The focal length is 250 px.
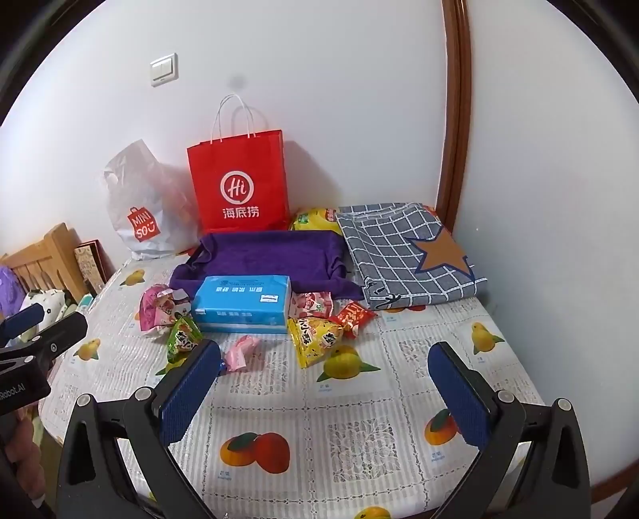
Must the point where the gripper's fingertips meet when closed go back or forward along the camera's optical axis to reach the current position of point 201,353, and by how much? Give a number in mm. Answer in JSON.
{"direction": "back", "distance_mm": 38}

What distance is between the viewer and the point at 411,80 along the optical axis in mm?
480

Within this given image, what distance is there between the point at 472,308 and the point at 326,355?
0.293m

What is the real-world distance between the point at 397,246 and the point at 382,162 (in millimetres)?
262

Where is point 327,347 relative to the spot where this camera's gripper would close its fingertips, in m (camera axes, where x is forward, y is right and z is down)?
(0.186, 0.003, 0.064)

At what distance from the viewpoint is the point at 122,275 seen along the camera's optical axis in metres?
0.499

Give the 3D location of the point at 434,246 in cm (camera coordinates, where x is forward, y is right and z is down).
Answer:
(52.7, 25.4, -5.9)

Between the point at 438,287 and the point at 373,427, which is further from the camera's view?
the point at 438,287

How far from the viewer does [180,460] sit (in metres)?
0.192

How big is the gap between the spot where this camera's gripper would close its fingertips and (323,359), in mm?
225

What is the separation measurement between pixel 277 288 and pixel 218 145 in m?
0.361

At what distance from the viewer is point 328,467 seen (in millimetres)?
208

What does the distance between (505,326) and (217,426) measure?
602 mm

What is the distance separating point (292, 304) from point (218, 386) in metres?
0.182

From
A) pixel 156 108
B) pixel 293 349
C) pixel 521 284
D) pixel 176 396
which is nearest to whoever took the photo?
pixel 176 396

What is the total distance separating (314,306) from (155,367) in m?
0.282

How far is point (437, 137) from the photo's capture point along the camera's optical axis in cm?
58.0

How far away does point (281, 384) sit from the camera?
0.297m

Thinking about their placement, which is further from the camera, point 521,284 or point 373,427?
point 521,284

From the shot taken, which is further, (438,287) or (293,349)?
(438,287)

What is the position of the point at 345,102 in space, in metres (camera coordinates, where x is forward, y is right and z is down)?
(0.521, 0.054, -0.435)

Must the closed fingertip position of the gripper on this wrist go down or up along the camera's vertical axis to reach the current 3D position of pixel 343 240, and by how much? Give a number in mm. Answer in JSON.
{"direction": "up", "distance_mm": 111}

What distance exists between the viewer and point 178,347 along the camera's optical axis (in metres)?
0.303

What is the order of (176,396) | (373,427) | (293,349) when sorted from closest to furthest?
(176,396), (373,427), (293,349)

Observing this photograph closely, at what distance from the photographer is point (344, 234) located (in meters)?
0.526

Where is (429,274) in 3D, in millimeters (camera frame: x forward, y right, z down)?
(463, 210, 6)

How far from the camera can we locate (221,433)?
0.234 m
